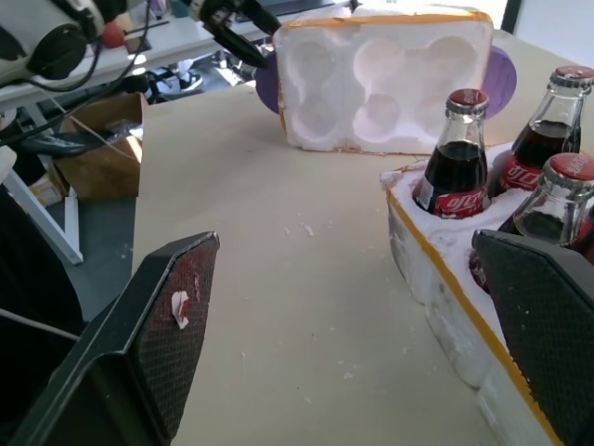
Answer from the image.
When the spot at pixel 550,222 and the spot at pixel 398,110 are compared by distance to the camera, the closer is the spot at pixel 550,222.
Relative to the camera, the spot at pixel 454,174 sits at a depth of two hundred seventy-two millimetres.
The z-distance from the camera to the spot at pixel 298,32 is four hundred forty-two millimetres.
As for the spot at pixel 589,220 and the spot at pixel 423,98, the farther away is the spot at pixel 423,98.
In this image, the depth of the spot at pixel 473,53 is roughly four hundred twenty-one millimetres.
